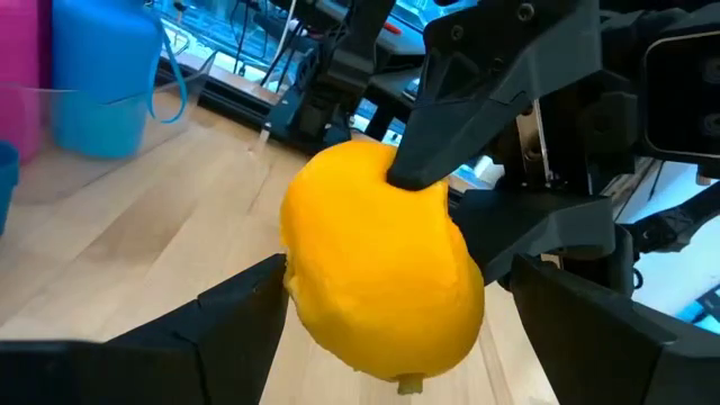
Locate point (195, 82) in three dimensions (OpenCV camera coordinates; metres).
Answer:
(-0.208, -0.153, 0.447)

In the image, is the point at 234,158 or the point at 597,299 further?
the point at 234,158

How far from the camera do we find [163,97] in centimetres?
38.2

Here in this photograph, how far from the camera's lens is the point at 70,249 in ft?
0.91

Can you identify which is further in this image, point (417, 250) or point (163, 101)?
point (163, 101)

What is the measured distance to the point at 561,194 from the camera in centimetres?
15.0

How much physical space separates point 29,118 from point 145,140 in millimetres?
114

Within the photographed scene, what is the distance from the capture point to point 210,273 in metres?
0.32

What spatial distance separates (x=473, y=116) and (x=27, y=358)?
103 millimetres

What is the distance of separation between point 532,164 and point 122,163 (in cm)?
39.2

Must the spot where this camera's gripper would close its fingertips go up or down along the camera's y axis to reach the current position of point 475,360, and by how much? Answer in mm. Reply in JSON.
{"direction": "down", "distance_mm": 147}

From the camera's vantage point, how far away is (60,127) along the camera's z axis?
306 mm

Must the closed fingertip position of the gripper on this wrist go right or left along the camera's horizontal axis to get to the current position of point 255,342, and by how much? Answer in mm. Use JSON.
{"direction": "left", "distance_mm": 34}

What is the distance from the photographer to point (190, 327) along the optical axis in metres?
0.06

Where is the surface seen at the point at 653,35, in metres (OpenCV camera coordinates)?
(0.109, -0.065, 0.136)

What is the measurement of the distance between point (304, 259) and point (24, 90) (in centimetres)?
30.8

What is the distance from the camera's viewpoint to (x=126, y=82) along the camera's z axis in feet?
1.04

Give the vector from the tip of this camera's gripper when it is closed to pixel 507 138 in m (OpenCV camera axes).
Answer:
(0.053, -0.048, 0.048)

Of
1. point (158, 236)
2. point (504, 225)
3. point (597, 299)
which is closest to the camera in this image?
point (597, 299)

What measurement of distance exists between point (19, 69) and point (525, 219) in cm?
35.6

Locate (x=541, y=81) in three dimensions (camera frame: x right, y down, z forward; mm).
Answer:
(55, -39, 111)

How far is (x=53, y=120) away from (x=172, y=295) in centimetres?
17.6

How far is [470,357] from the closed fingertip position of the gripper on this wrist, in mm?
334

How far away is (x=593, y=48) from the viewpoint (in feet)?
0.38

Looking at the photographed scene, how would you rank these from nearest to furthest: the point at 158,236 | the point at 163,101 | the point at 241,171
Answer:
the point at 158,236 → the point at 163,101 → the point at 241,171

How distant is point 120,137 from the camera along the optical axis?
35.3 cm

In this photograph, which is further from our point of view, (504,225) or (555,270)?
(504,225)
